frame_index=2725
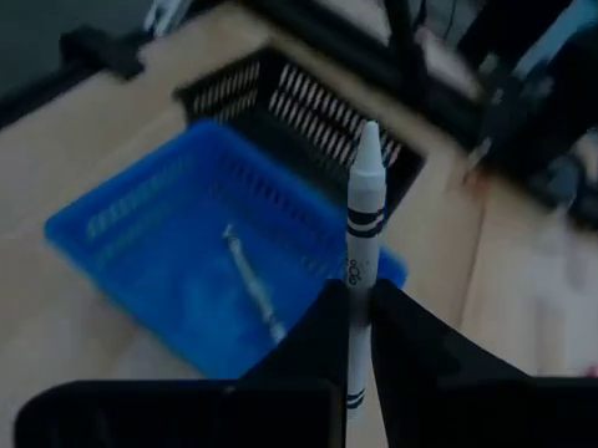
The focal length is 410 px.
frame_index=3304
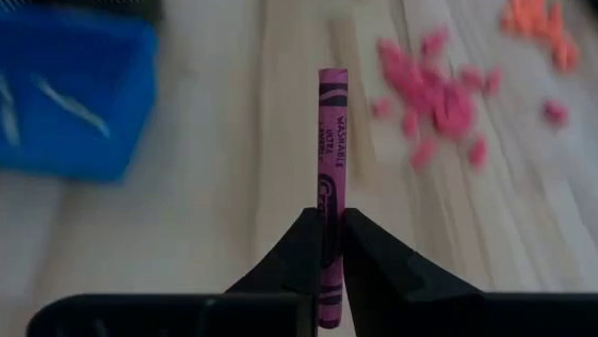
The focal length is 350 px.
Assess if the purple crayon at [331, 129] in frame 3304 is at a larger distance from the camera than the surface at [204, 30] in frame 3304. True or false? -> false
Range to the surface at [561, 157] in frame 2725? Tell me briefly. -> Close to 0.428 m.
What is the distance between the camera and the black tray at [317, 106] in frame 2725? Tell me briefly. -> About 0.326 m from the camera.
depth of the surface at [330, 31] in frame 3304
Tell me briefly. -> Close to 0.348 m.
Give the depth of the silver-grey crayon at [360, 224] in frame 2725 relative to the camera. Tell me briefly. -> 0.092 m or so.
